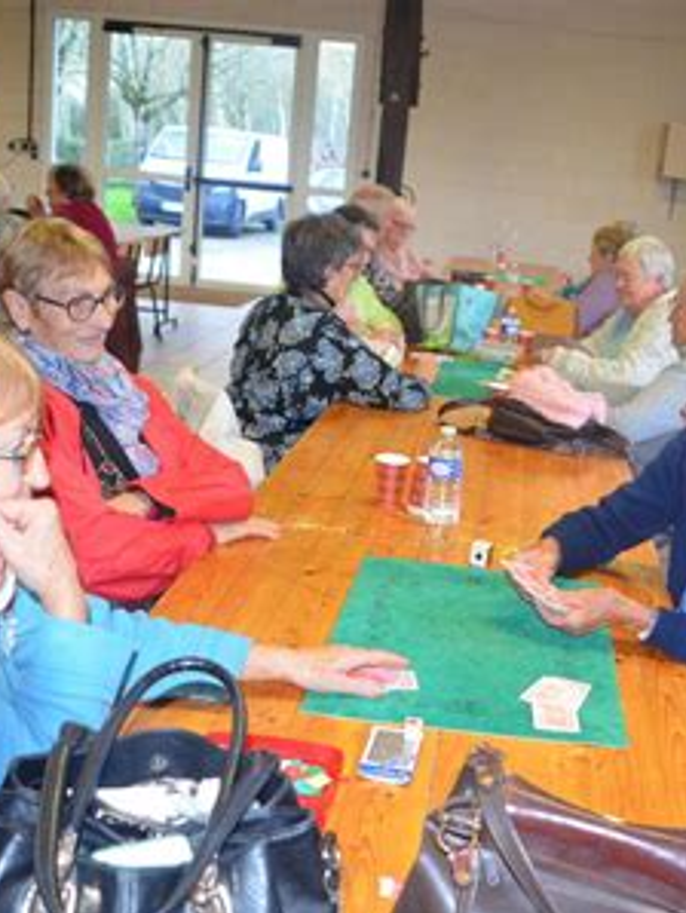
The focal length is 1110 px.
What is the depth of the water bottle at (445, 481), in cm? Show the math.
Edges: (448, 425), (439, 524)
Real size: about 22.9 cm
Size in the image = sqrt((448 - 439)^2 + (524 - 425)^2) = 99 px
Distance from the camera = focal length * real size / size in the image = 1110 * 22.9 / 99 = 256.8 cm
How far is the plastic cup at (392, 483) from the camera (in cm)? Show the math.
Edges: (392, 452), (392, 507)
Real size: about 13.3 cm
Size in the image = 507 - 452 = 55 px
Distance from the camera = focal length * real size / size in the image = 1110 * 13.3 / 55 = 268.4 cm
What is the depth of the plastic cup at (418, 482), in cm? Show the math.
Edges: (420, 455), (414, 510)
Real size: about 13.2 cm
Size in the image = sqrt((420 - 414)^2 + (510 - 455)^2) = 55 px
Distance from the camera = focal length * real size / size in the image = 1110 * 13.2 / 55 = 266.4 cm
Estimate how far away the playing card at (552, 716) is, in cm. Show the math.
Edges: (531, 716), (580, 721)
Real size: about 7.4 cm
Size in the image = sqrt((580 - 531)^2 + (721 - 716)^2) = 49 px
Distance from the camera = focal length * real size / size in the image = 1110 * 7.4 / 49 = 167.6 cm
